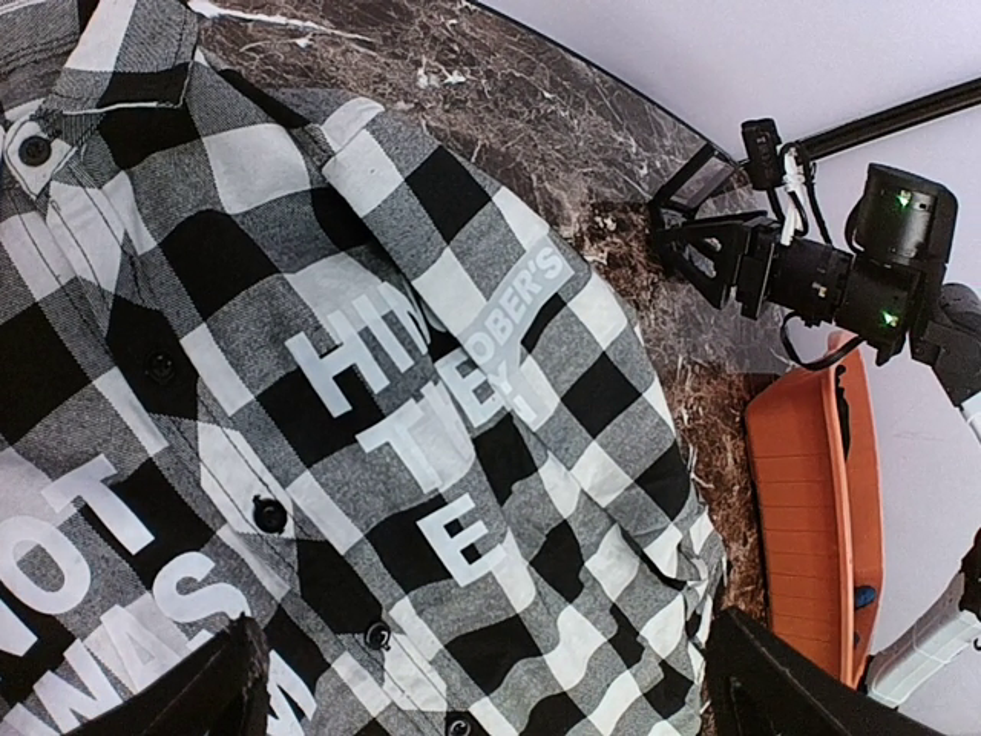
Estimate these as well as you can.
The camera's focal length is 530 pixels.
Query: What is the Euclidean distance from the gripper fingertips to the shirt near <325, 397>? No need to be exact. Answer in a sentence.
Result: The gap between the jaw tips and the shirt near <325, 397> is about 12 centimeters.
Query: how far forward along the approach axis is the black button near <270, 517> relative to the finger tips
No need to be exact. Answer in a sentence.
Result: The axial distance from the jaws to the black button near <270, 517> is 8 centimeters.
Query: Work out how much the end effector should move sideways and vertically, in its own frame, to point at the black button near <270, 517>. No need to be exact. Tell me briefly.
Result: It's 8 centimeters left and 4 centimeters down.
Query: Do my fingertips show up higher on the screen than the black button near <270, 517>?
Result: No.
